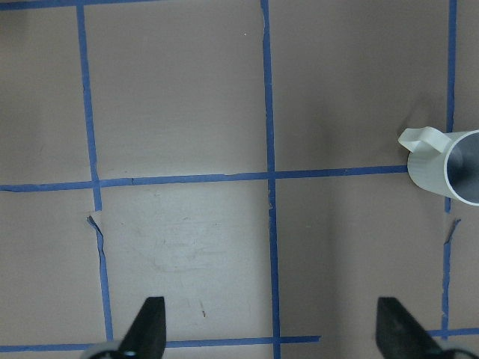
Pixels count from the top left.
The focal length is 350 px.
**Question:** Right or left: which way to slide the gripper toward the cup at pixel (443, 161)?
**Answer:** right

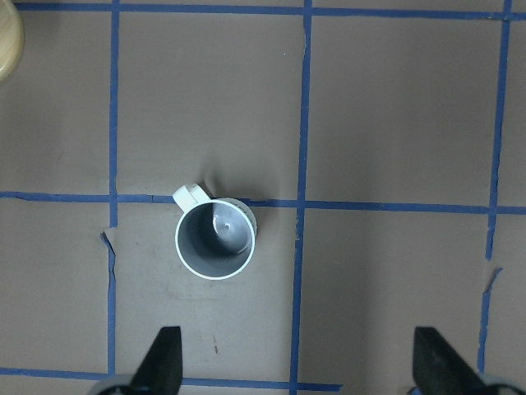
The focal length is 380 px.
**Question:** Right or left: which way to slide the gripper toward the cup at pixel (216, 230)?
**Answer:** left

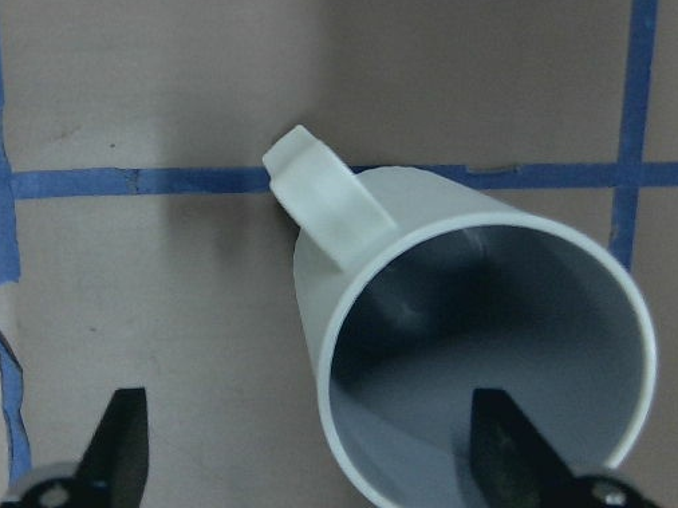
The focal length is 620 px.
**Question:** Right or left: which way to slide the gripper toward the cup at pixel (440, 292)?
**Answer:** right

